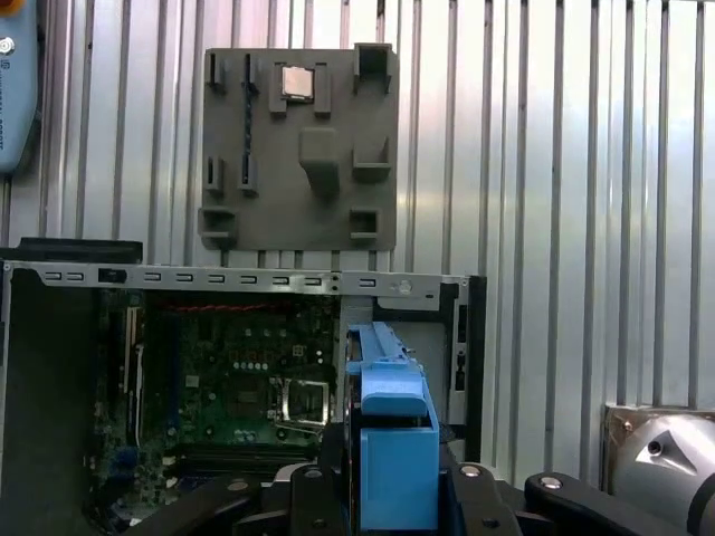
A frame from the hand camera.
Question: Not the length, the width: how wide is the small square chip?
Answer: around 0.032 m

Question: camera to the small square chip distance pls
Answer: around 0.467 m

